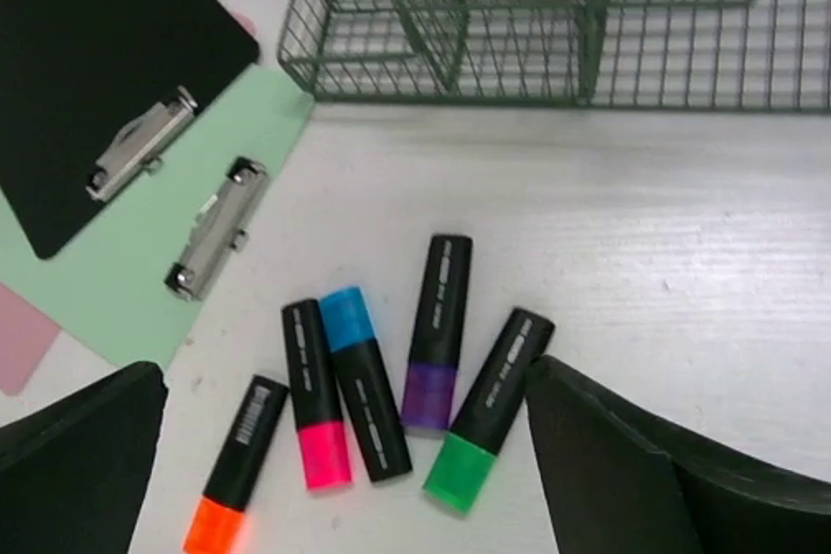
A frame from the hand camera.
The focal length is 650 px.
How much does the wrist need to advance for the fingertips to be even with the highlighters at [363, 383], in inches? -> 4.1 inches
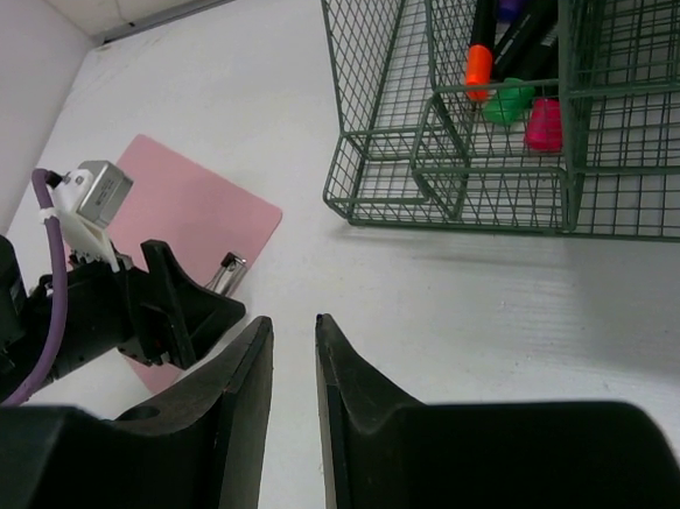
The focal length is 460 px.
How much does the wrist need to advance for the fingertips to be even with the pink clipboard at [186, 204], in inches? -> 12.2 inches
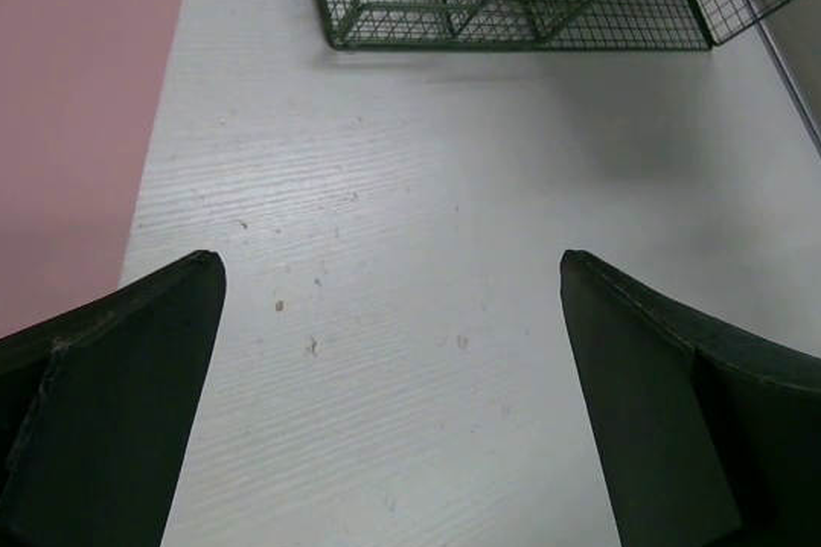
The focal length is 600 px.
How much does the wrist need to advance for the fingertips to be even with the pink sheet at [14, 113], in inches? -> 5.1 inches
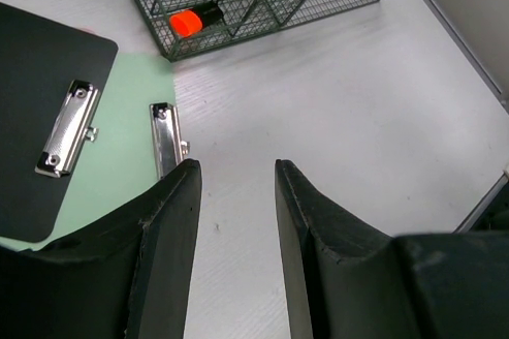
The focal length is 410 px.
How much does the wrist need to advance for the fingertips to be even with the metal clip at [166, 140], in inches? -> 6.7 inches
